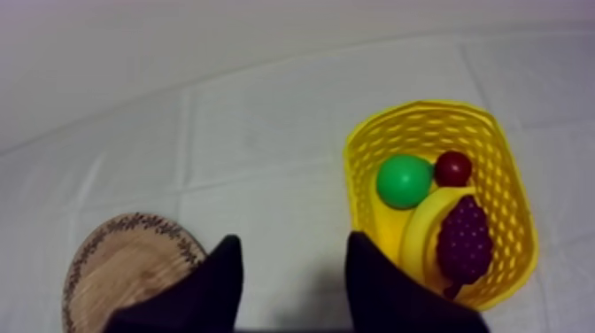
Q: Guess how far the round wooden board at pixel (139, 253) is from the lens.
(A) 17.7 inches (B) 67.0 inches (C) 34.4 inches
A: A
Q: narrower than 4 inches, the green fruit at pixel (404, 180)?
(A) No (B) Yes
A: B
Q: How much distance lies between the basket at pixel (422, 128) and the banana at pixel (438, 204), point to point?
(A) 2.0 inches (B) 6.2 inches (C) 10.8 inches (D) 3.5 inches
A: D
